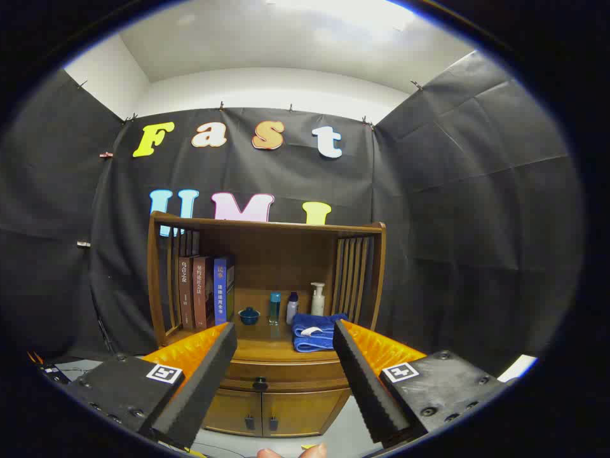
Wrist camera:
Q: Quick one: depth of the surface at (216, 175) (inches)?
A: 29.7 inches
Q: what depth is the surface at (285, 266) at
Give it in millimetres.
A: 588 millimetres
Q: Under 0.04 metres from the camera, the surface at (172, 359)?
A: No
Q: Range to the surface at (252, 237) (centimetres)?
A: 57.8 centimetres
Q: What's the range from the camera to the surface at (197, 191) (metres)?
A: 0.736 metres
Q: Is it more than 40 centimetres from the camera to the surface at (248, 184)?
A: Yes
